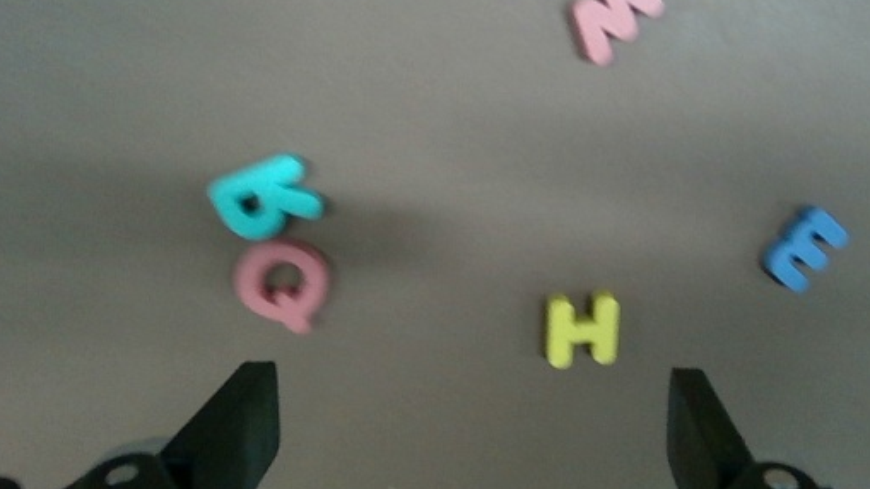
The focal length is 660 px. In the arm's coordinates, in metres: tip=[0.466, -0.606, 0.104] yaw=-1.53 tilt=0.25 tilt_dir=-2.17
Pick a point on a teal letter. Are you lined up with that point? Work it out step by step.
Teal letter: pixel (264, 195)
Spot straight below the gripper: (435, 239)
Offset right in the image ≈ -0.062 m
Offset up in the image ≈ 0.026 m
Image right, in the arm's axes = (cos(yaw), sin(yaw)) = (cos(-1.53), sin(-1.53)) = (0.041, -0.999)
Image up, in the arm's axes = (-sin(yaw), cos(yaw)) = (0.999, 0.041)
Move = offset right × image right + offset up × image up = -0.062 × (0.041, -0.999) + 0.026 × (0.999, 0.041) = (0.023, 0.063) m
Target = tip + move = (0.466, -0.606) + (0.023, 0.063) = (0.489, -0.543) m
Distance to move = √(0.023² + 0.063²) = 0.067 m
Lined up (within 0.02 m)? 0.067 ≥ 0.02, so no
